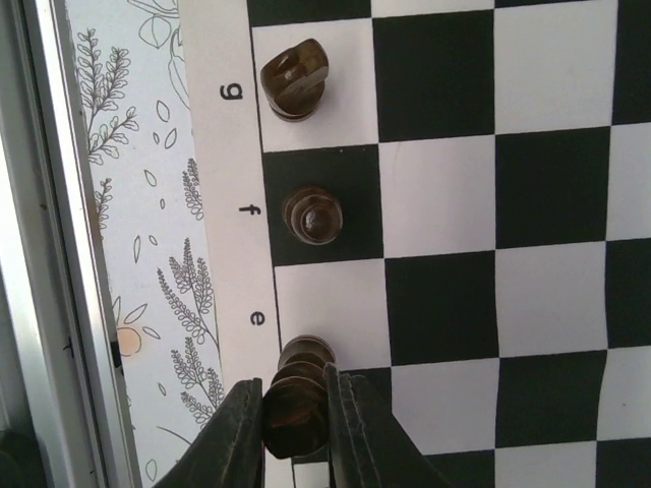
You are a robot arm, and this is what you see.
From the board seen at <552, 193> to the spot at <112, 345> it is 0.16 metres.
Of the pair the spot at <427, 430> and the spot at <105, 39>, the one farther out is the spot at <427, 430>.
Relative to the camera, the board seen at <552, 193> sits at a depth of 0.15 metres.
